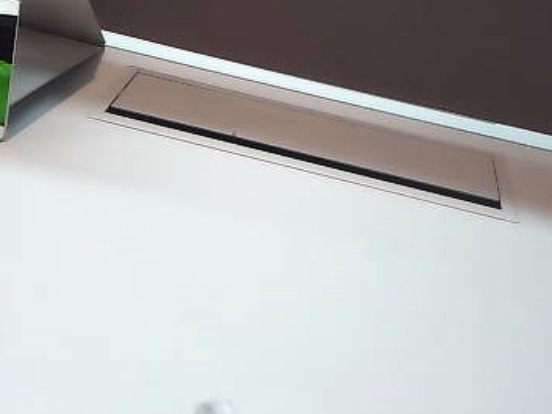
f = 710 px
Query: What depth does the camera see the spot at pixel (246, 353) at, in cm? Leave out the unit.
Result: 45.2
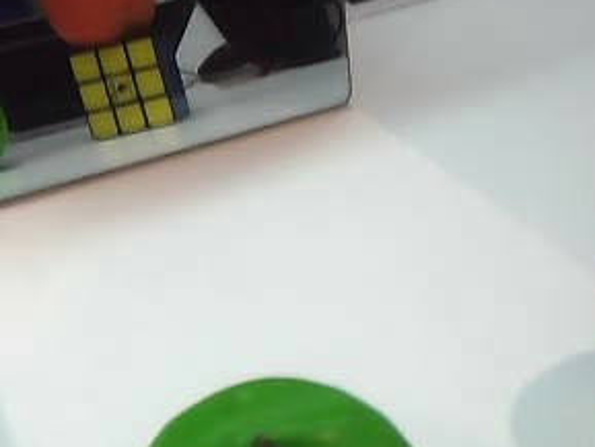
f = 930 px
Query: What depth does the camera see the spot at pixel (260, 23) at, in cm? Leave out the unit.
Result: 41.5
